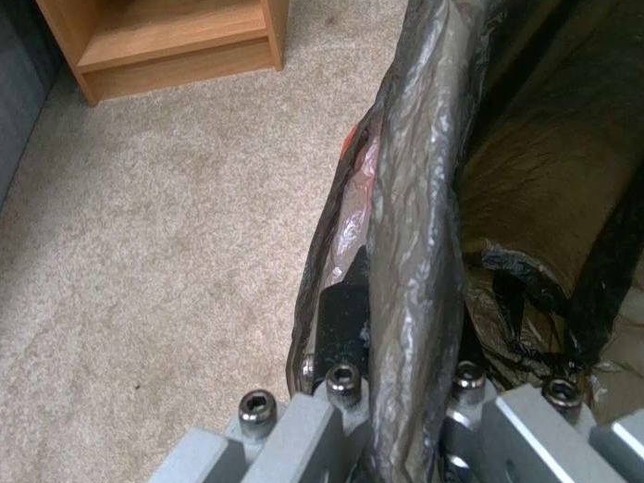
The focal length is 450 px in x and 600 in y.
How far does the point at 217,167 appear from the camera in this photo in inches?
28.25

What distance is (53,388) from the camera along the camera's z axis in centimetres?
57.2

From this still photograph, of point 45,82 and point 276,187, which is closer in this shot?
point 276,187

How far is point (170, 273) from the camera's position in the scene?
0.630 meters

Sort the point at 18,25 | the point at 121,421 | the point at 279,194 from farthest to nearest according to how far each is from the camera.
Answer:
the point at 18,25 > the point at 279,194 > the point at 121,421

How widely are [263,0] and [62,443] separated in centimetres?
56.2

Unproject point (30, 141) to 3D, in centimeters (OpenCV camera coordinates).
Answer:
(-52.2, -13.6, 83.5)

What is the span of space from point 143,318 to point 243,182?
0.664ft

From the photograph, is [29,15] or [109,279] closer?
[109,279]

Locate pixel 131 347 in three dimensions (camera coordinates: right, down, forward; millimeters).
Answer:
(-238, 100, 581)

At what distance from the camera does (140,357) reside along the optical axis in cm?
57.3

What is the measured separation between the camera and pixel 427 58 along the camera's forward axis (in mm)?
112

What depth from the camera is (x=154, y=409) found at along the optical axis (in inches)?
21.06

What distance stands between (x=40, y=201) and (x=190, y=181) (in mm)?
254

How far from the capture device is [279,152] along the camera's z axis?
0.708 metres

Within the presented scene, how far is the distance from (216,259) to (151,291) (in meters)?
0.092

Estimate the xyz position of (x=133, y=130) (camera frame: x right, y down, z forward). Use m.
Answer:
(-0.327, -0.146, 0.804)

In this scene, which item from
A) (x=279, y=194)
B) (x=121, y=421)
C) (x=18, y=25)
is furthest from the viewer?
(x=18, y=25)

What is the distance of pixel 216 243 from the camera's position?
25.28 inches

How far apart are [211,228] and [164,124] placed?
0.229m

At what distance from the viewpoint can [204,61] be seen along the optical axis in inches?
32.76

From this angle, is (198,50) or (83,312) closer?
(83,312)

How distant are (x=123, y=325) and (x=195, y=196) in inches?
6.94
